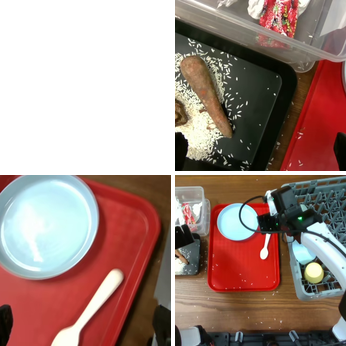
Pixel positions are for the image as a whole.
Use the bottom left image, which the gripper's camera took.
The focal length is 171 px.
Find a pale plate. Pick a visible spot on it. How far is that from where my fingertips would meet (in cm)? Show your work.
Where the fingertips would meet: at (82, 313), depth ≈ 9.5 cm
Pale plate: at (42, 223), depth ≈ 29.0 cm
Ahead = object depth − fingertip depth = 29.0 − 9.5 = 19.5 cm
Right of the fingertips ≈ -6.8 cm
Down from the fingertips ≈ -8.2 cm
Distance = √(ahead² + right² + down²) = √(19.5² + (-6.8)² + (-8.2)²) = 22.2 cm
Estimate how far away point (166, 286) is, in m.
0.22
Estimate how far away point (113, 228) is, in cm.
27.4
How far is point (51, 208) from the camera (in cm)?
29.3
